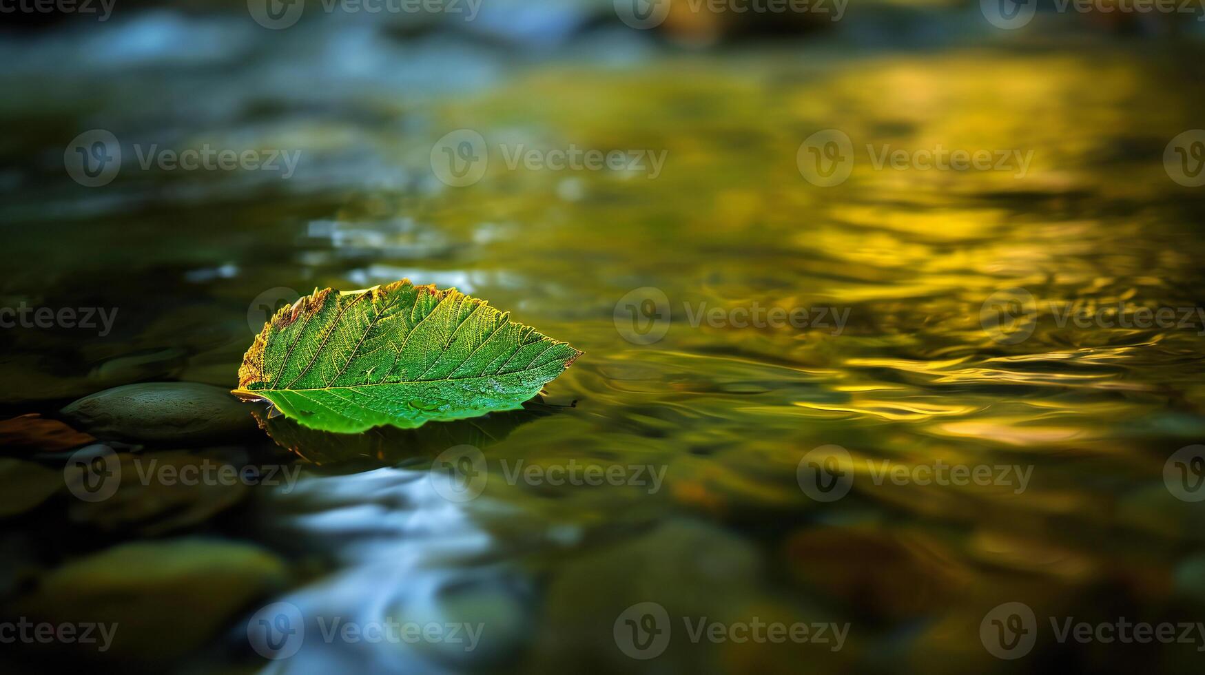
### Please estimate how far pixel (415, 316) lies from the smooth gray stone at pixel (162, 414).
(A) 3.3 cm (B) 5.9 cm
(B) 5.9 cm

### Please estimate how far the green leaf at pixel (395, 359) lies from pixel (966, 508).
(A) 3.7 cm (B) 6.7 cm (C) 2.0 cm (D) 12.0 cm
(D) 12.0 cm

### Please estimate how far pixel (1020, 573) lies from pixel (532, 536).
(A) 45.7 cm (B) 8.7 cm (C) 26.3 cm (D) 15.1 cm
(B) 8.7 cm

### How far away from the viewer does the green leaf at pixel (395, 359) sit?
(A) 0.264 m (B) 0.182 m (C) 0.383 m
(A) 0.264 m

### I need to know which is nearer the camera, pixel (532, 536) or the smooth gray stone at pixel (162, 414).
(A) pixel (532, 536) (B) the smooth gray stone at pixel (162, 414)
(A) pixel (532, 536)

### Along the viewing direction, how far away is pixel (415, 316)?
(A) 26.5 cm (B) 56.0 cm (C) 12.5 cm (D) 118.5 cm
(A) 26.5 cm

